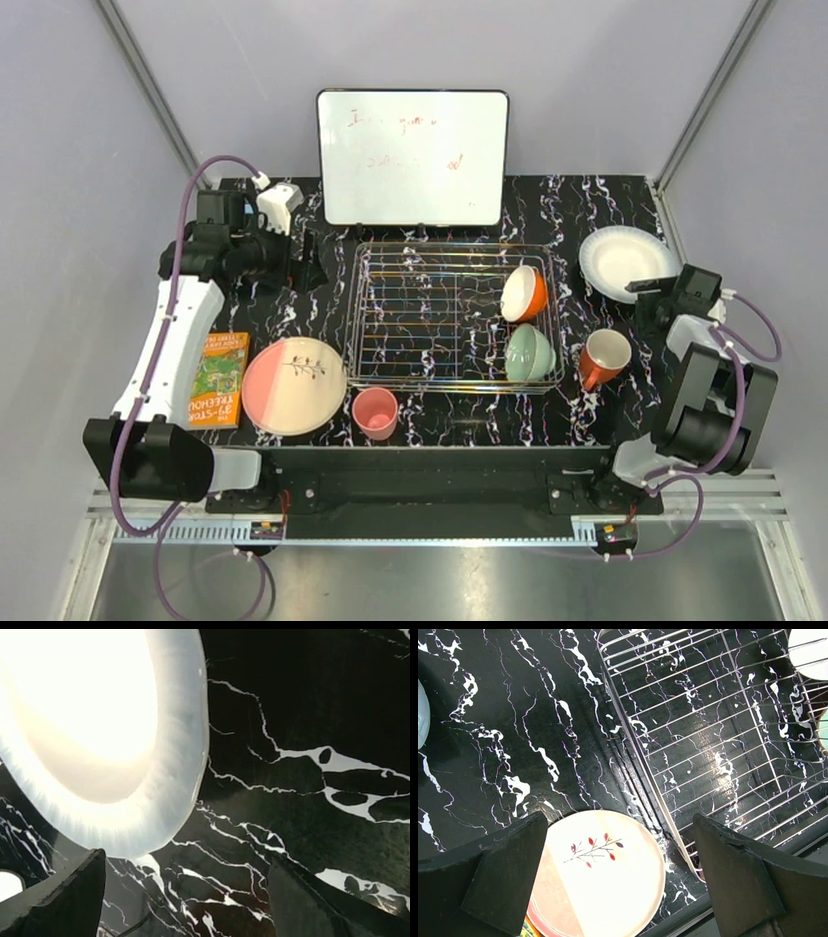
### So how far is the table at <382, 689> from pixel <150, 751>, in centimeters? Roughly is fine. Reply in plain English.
It comes to 11 centimetres.

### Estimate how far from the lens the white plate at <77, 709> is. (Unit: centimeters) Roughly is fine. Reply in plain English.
Roughly 23 centimetres.

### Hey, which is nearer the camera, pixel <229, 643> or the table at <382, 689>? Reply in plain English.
The table at <382, 689>, by the look of it.

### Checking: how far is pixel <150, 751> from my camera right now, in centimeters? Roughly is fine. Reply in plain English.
Maybe 19 centimetres.

